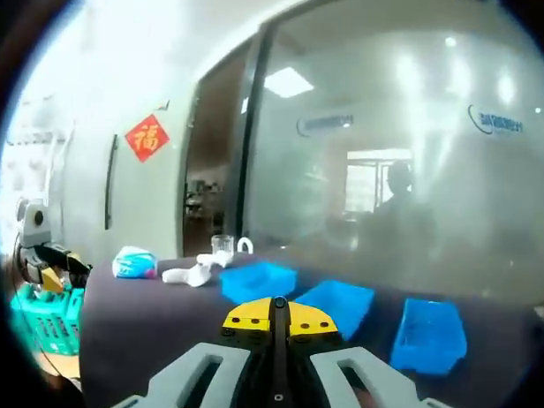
From this vantage point, how far off is the spot at (x=137, y=300)? -> ~288mm.
Which is at a greater distance from the camera, the spot at (x=170, y=116) or the spot at (x=422, y=150)? -> The spot at (x=170, y=116).
The spot at (x=243, y=105) and the spot at (x=340, y=155): which one is nearer to the camera? -> The spot at (x=340, y=155).
Not the pixel distance, the real one: how far is the spot at (x=422, y=150) from the spot at (x=170, y=116)? -> ~1854mm.
Given 3000mm, is the spot at (x=190, y=163) nearer the camera than that? -> Yep.
